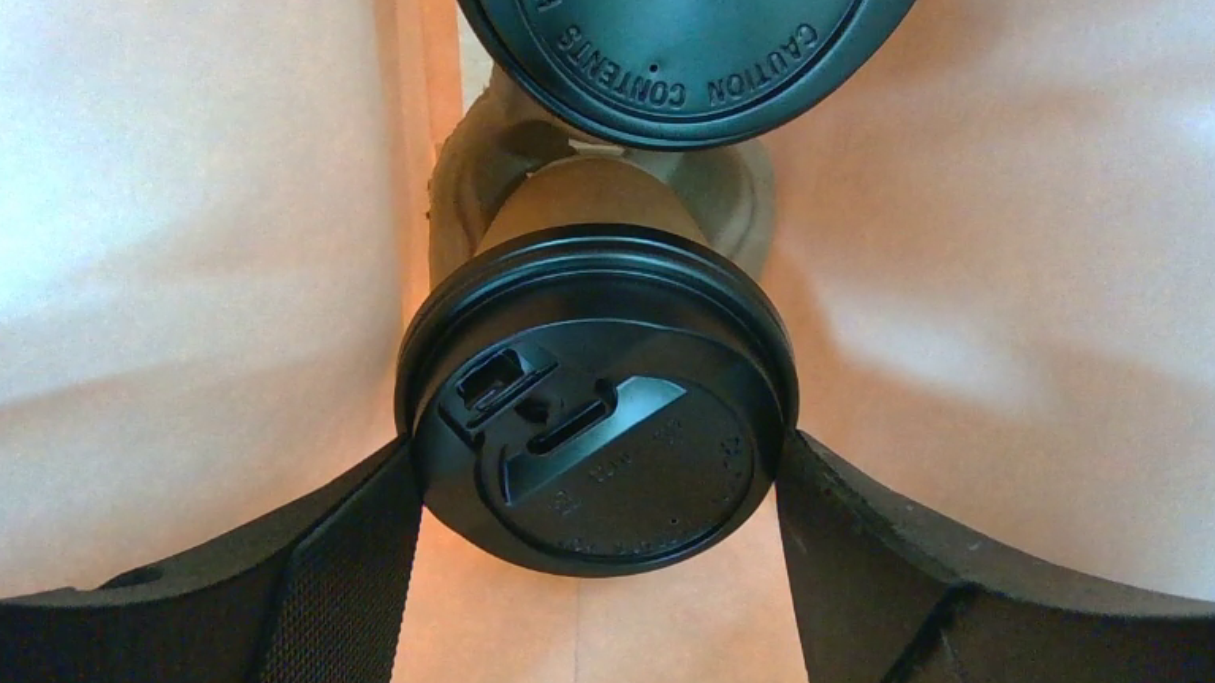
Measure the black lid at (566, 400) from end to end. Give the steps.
Physical size ≈ 8.1 cm
Opposite edges: (398, 400), (794, 400)
Size in pixels = 794 - 398 = 396 px
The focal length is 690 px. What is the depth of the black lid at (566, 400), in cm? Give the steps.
Distance from the camera = focal length · physical size / size in pixels = 690 · 8.1 / 396 = 14.1 cm
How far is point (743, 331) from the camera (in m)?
0.134
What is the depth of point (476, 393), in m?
0.129
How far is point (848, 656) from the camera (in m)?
0.103
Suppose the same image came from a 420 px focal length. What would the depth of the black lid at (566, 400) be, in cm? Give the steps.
Distance from the camera = focal length · physical size / size in pixels = 420 · 8.1 / 396 = 8.6 cm
